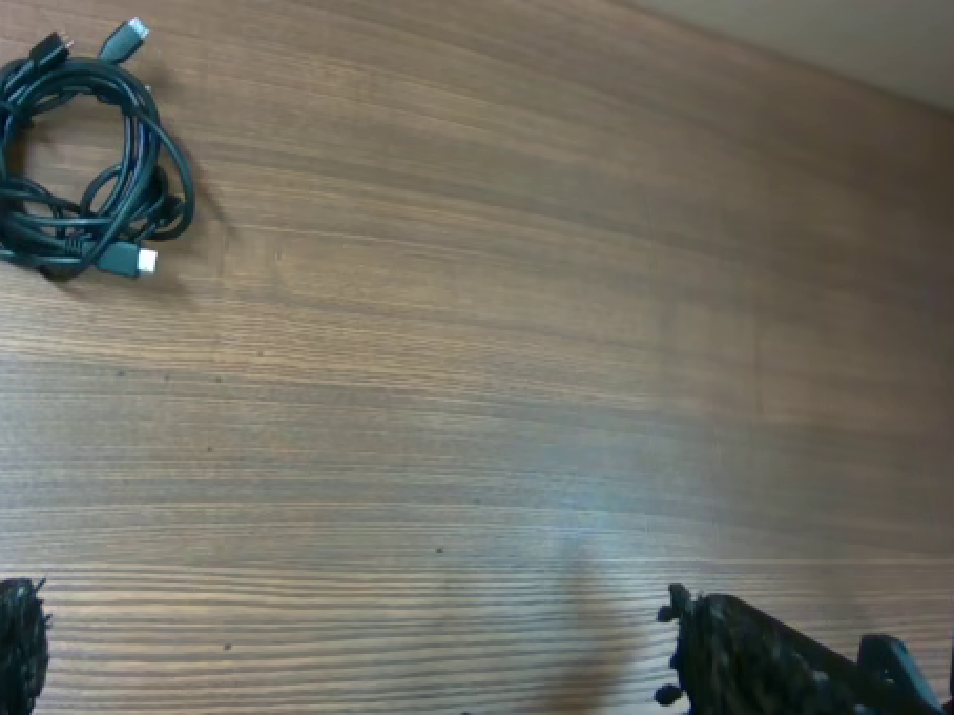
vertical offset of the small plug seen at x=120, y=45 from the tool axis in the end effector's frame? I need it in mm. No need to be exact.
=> 74 mm up
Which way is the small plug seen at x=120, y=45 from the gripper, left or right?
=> Left
